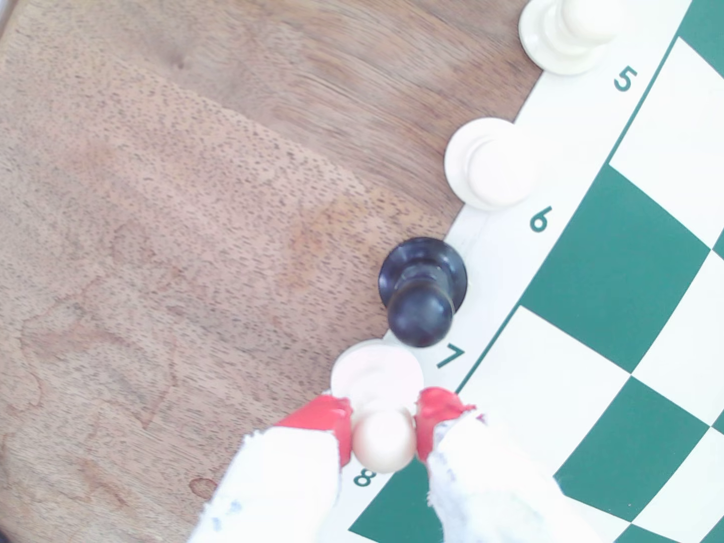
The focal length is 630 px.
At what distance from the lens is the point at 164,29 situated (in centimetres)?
11.6

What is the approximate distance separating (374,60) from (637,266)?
0.074 m

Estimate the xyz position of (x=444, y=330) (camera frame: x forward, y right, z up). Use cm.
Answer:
(10.4, 1.4, -1.0)

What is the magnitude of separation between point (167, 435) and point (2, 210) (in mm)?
71

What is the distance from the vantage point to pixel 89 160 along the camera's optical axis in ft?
0.408

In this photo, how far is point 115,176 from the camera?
12.6 centimetres

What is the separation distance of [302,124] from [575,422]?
95 mm

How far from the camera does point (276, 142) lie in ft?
0.405

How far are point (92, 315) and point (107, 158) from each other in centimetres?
3.8

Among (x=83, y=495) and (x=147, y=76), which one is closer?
(x=147, y=76)

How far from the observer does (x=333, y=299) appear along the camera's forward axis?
0.436ft

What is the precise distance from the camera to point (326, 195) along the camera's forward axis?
0.415ft

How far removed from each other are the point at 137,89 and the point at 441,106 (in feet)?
0.211

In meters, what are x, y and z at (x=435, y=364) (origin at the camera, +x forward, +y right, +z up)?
(0.136, 0.016, -0.021)

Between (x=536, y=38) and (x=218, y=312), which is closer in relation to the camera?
(x=536, y=38)

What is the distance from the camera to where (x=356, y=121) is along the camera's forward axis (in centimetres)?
12.2

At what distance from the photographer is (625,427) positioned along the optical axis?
14.2 cm

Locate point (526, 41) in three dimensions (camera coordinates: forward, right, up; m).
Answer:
(0.114, 0.033, 0.047)

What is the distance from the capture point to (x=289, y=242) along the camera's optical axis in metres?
0.130

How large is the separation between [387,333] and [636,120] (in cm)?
7.3
